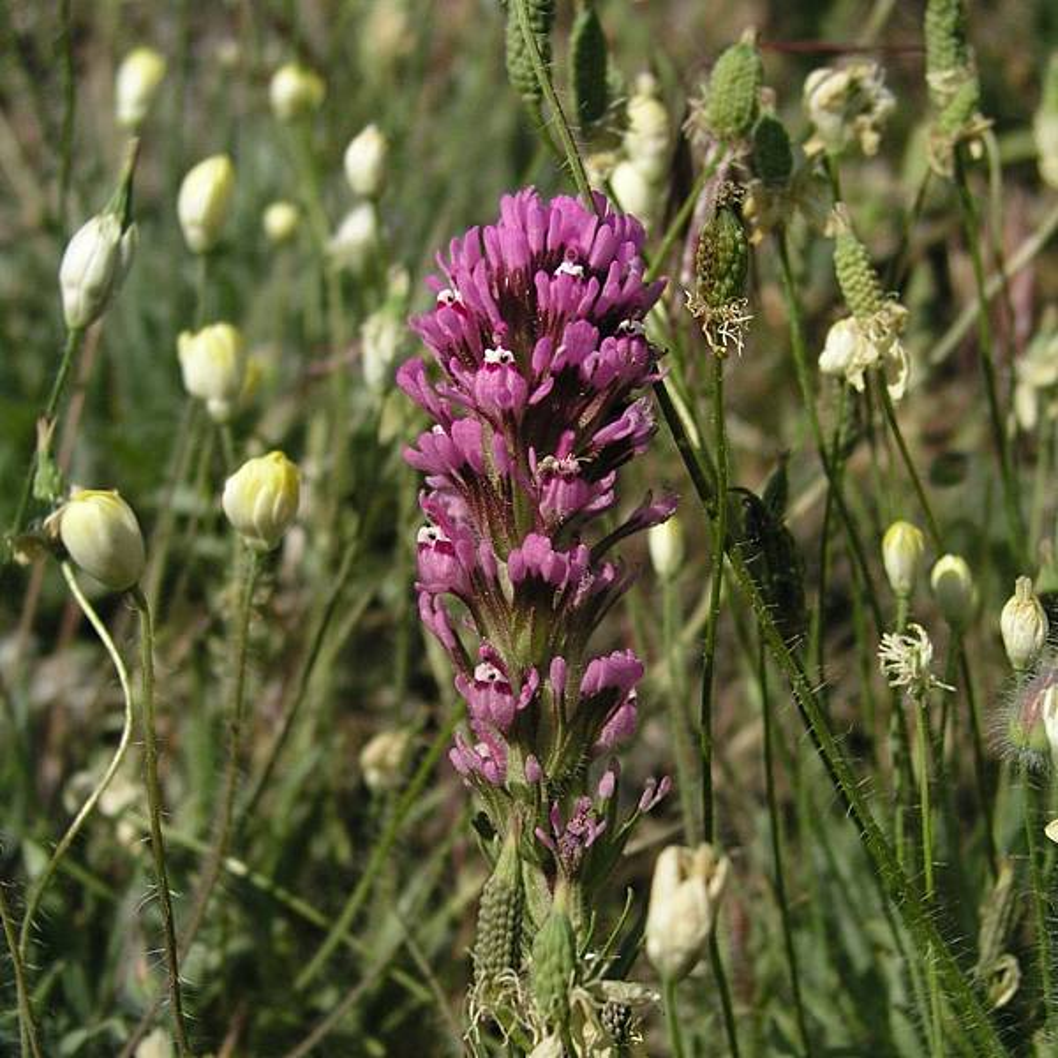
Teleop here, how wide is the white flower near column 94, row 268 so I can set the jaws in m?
Around 0.008 m
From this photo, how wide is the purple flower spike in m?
Around 0.026 m
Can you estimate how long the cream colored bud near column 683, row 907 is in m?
Around 0.013 m
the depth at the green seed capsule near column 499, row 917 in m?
Around 0.238 m
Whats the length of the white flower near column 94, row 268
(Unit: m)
Around 0.016 m
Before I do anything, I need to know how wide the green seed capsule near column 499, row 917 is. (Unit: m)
Around 0.004 m
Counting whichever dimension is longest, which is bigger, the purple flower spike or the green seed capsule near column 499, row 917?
The purple flower spike
